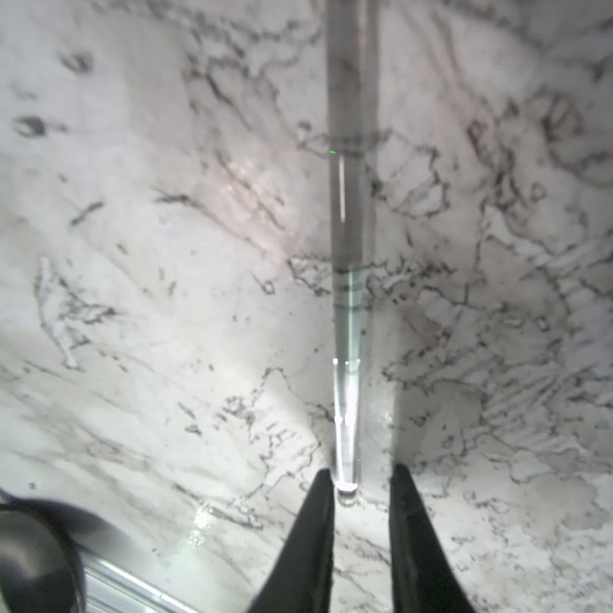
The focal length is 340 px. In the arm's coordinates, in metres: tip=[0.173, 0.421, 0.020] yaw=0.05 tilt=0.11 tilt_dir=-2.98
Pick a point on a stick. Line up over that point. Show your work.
Stick: pixel (350, 318)
Where the gripper would land: (353, 472)
Error right in the image ≈ -0.001 m
Error up in the image ≈ 0.049 m
Image right, in the arm's axes = (cos(yaw), sin(yaw)) = (cos(0.05), sin(0.05)) = (0.999, 0.050)
Image up, in the arm's axes = (-sin(yaw), cos(yaw)) = (-0.050, 0.999)
Move = error right · image right + error up · image up = -0.001 · (0.999, 0.050) + 0.049 · (-0.050, 0.999) = (-0.003, 0.049) m
Goal = tip + move = (0.173, 0.421) + (-0.003, 0.049) = (0.170, 0.470) m
Distance to move = √((-0.003)² + 0.049²) = 0.049 m
Already lined up (within 0.02 m)? 0.049 ≥ 0.02, so no
